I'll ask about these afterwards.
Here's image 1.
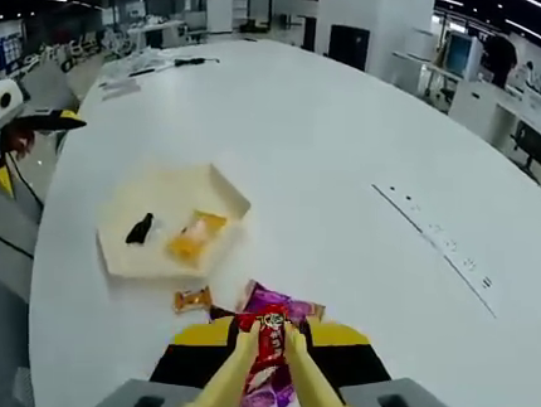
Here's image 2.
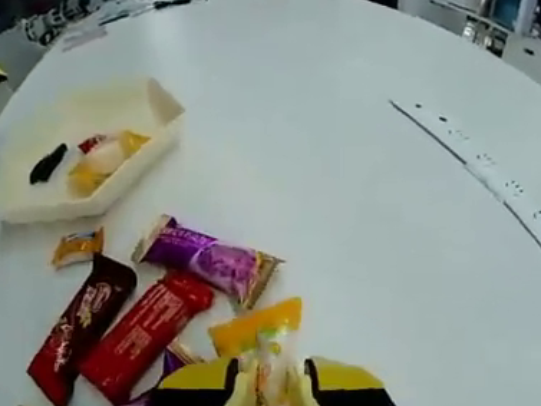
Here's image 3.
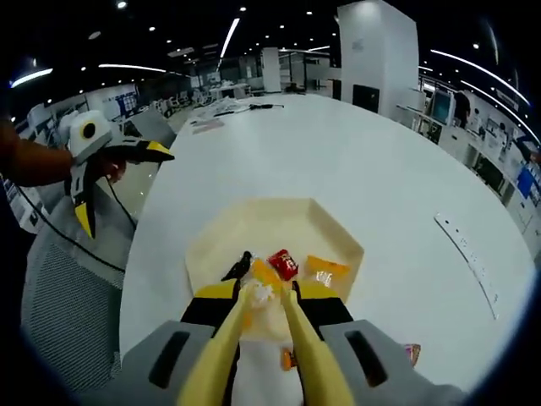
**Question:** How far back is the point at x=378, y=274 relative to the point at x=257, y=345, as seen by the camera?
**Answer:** around 0.045 metres

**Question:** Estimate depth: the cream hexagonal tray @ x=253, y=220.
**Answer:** around 0.278 metres

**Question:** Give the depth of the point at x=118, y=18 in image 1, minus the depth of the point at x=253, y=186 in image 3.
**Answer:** 4.075 metres

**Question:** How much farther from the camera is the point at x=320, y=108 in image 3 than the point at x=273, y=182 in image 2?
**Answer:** 0.686 metres

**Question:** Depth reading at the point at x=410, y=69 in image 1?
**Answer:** around 2.607 metres

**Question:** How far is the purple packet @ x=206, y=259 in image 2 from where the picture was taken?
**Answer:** around 0.164 metres

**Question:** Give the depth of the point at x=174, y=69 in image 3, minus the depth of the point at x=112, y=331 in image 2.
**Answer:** 4.368 metres

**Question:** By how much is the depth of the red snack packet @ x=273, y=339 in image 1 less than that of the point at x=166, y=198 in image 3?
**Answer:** 0.233 metres

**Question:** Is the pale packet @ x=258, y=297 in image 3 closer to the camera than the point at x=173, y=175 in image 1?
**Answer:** yes

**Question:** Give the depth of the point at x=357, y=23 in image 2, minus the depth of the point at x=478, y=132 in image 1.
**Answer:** -1.009 metres

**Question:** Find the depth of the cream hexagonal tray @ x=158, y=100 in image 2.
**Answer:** around 0.293 metres

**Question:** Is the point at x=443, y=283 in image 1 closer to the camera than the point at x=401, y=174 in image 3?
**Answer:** yes

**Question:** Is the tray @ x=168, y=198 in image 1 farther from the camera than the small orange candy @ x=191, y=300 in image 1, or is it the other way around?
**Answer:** the tray

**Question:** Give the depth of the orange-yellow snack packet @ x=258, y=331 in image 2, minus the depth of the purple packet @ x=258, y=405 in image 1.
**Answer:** -0.048 metres

